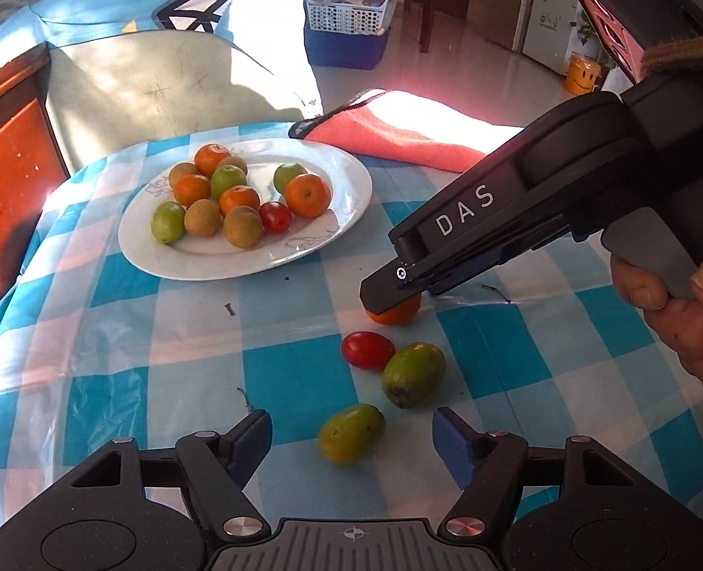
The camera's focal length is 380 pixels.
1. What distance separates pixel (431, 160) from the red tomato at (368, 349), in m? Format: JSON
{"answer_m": 0.220}
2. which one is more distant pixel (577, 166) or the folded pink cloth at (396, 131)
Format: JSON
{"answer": "folded pink cloth at (396, 131)"}
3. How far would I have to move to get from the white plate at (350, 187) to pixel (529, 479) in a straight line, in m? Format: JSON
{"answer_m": 0.249}
